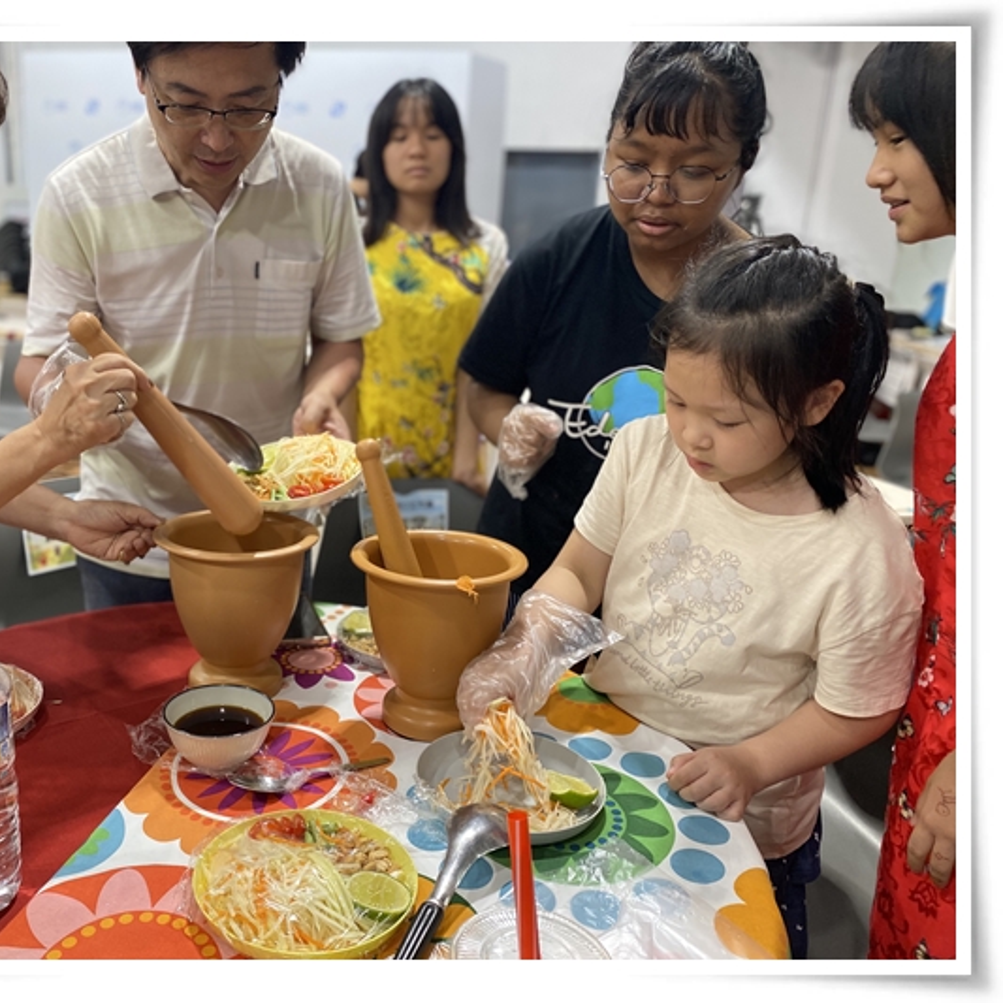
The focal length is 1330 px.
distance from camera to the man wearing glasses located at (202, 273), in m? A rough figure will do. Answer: I'd say 1.59 m.
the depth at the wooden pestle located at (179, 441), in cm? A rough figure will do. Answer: Estimated at 123 cm.
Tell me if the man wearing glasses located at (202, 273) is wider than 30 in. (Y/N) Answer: N
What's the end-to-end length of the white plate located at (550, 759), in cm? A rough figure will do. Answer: I'd put the white plate located at (550, 759) at 16 cm.
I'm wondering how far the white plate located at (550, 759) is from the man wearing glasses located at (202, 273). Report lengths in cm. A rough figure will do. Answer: That's roughly 75 cm.
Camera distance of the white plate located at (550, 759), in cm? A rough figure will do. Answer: About 115 cm.
